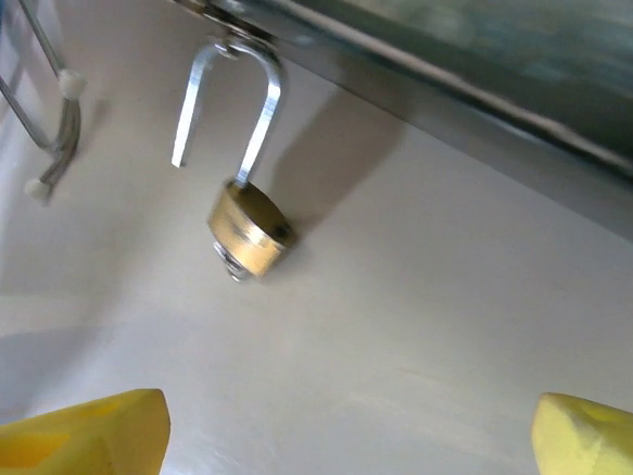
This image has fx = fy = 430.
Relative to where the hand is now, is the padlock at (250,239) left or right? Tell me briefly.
Left, judging by the image.

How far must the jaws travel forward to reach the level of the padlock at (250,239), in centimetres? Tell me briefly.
About 6.6 cm.

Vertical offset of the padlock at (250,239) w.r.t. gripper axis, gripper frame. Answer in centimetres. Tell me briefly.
Just 1.3 cm up.

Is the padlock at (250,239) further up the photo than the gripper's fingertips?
Yes.

